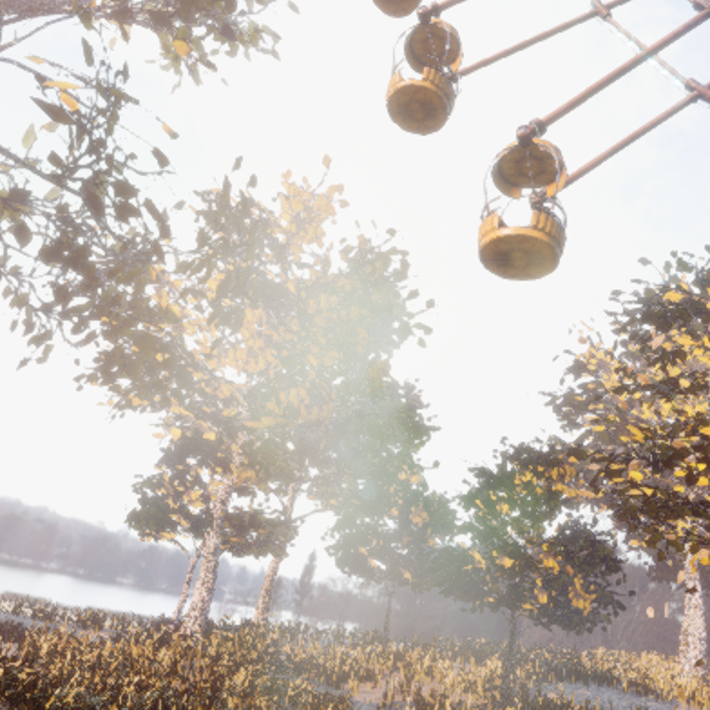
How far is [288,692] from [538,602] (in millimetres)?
10707

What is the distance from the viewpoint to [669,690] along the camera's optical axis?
3267cm

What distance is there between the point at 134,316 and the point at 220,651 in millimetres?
18290

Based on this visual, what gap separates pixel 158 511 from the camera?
3728 centimetres

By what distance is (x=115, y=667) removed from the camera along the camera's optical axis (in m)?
25.1

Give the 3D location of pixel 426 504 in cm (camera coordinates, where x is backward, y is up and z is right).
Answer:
(-3559, -919, 455)

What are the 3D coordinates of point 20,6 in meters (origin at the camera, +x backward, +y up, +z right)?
(-22.29, 12.79, -12.10)

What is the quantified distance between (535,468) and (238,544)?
22.1m

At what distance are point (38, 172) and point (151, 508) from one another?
78.1 feet

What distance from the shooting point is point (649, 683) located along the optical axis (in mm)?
35127

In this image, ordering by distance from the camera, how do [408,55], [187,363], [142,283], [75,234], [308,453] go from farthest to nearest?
[308,453], [187,363], [75,234], [142,283], [408,55]

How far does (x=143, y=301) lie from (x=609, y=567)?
96.3 ft

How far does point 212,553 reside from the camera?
36.7 m

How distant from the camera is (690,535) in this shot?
2204 centimetres

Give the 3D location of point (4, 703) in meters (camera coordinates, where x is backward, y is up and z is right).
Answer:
(-15.73, -8.79, -8.73)

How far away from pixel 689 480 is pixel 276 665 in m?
22.4

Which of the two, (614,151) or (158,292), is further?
(158,292)

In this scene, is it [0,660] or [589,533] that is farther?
[589,533]

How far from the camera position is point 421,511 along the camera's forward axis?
121 feet

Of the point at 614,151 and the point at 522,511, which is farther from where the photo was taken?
the point at 522,511

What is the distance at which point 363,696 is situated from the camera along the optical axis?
86.5ft

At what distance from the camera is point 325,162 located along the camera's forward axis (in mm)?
44990

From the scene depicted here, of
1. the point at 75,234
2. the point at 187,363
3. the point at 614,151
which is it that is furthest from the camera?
the point at 187,363
